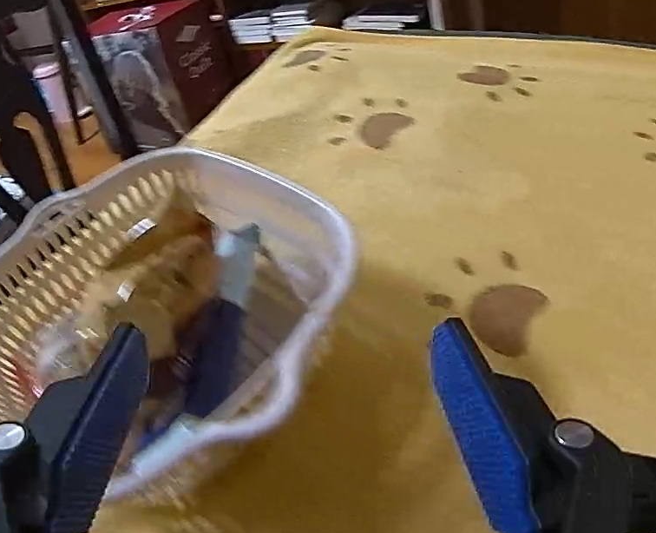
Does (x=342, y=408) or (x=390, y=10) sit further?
(x=390, y=10)

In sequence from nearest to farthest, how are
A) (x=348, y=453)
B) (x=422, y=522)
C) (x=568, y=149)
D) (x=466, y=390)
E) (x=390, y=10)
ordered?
(x=466, y=390) < (x=422, y=522) < (x=348, y=453) < (x=568, y=149) < (x=390, y=10)

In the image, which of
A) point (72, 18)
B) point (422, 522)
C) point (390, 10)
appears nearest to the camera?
point (422, 522)

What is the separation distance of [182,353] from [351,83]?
295 millimetres

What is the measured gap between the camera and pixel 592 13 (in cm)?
138.1

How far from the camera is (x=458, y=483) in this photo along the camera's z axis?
203 millimetres

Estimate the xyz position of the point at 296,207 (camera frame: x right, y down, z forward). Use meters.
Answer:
(-0.014, -0.025, 0.232)

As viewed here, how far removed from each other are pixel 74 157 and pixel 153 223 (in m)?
2.223

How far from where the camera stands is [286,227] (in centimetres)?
24.6

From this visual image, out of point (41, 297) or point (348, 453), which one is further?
point (41, 297)

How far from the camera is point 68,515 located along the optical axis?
6.6 cm

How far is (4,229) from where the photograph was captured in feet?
3.719

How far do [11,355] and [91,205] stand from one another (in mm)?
92

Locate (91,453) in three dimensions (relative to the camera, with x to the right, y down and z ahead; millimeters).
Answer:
(-38, 32, 79)

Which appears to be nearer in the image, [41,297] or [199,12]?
[41,297]

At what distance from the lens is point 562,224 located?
284 mm

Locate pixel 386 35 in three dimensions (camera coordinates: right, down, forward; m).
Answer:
(0.060, -0.224, 0.487)

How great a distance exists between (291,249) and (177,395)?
87mm

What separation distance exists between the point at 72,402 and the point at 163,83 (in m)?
1.787

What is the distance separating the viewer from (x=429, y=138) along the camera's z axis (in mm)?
355

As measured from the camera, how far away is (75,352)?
0.721 feet

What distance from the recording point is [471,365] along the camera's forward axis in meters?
0.100

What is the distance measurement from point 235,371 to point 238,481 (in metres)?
0.055
